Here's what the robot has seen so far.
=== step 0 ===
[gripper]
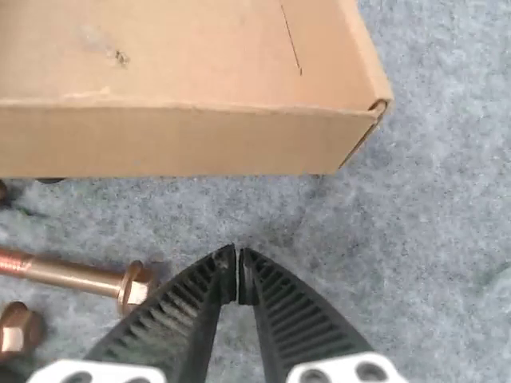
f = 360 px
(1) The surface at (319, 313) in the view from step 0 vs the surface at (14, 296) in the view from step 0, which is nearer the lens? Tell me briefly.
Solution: The nearer one is the surface at (319, 313) in the view from step 0.
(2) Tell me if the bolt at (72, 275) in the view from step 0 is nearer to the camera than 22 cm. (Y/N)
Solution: Y
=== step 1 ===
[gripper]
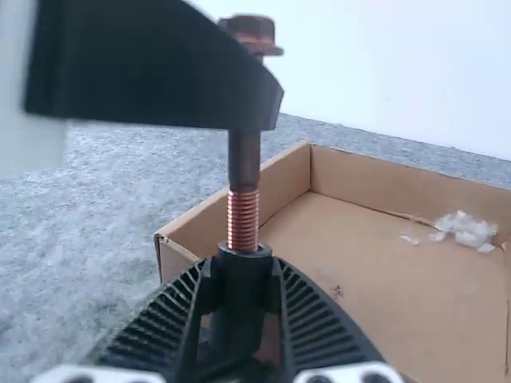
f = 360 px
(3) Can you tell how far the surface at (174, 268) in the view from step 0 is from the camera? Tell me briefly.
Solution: The depth is 14.7 cm.
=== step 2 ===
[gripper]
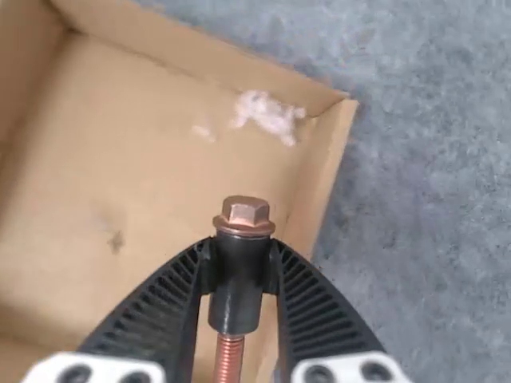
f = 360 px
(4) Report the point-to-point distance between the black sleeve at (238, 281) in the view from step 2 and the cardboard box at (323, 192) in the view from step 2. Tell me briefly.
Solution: Close to 10.2 cm.
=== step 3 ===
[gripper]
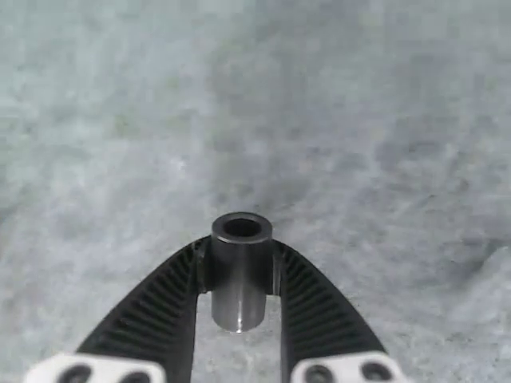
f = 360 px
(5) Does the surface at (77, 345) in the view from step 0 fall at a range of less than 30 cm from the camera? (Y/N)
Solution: Y
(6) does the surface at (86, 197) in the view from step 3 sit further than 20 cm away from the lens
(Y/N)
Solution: N
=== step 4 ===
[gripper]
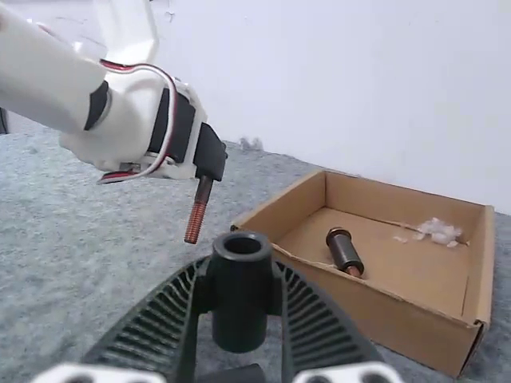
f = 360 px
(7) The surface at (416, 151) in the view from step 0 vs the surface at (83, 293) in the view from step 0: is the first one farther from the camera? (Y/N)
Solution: Y
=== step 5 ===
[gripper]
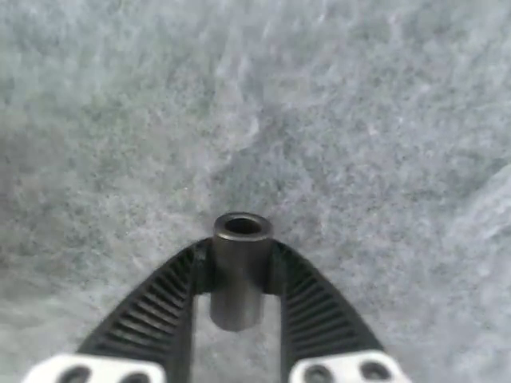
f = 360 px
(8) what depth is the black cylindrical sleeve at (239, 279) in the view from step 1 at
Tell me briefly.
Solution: The depth is 11.1 cm.
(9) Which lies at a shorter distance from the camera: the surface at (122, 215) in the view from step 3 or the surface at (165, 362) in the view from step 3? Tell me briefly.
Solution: The surface at (165, 362) in the view from step 3.
